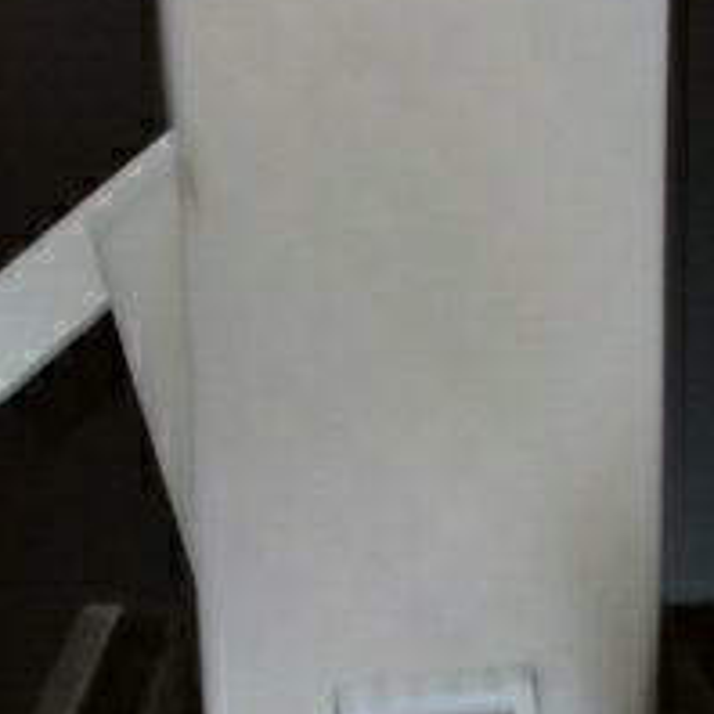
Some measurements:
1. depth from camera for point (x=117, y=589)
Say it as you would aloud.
twenty-four centimetres
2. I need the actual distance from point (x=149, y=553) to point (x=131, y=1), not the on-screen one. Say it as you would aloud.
twelve centimetres
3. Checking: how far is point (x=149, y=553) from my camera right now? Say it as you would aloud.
twenty-four centimetres
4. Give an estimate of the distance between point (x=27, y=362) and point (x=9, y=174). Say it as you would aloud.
five centimetres
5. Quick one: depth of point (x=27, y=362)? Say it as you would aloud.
twenty centimetres
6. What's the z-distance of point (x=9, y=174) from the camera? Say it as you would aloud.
twenty-two centimetres
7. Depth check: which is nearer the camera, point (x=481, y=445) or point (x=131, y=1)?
point (x=481, y=445)
